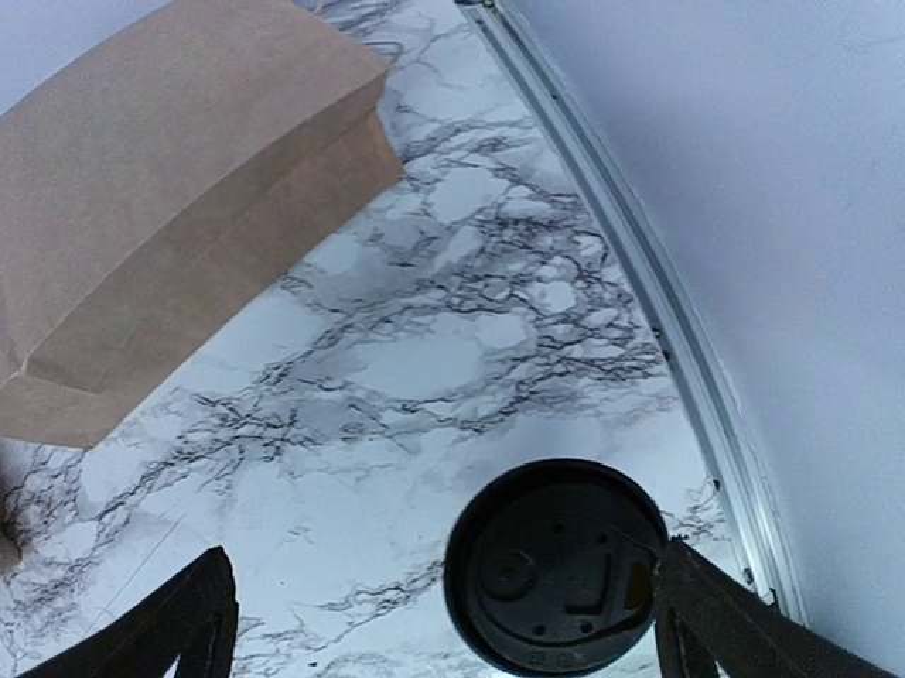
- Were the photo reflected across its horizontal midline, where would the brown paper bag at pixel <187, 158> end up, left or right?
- left
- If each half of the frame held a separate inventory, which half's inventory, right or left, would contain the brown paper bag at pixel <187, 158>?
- left
